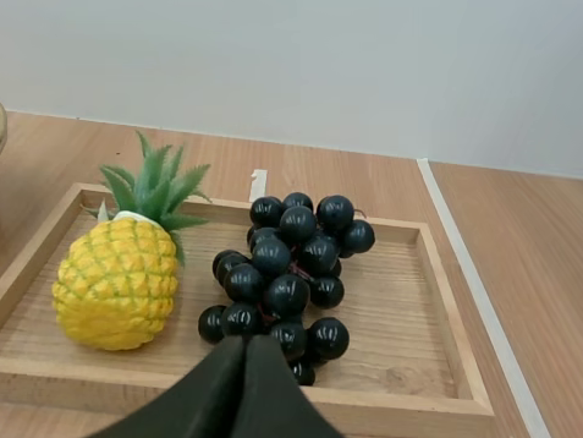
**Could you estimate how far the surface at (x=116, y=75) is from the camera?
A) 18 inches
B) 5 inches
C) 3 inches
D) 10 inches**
A

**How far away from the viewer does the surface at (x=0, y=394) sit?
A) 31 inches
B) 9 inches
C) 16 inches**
B

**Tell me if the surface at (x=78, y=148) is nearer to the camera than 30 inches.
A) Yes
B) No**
A

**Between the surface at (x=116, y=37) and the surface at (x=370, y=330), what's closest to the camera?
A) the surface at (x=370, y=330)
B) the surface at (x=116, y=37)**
A

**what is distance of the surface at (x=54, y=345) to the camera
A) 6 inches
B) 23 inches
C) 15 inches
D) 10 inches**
D

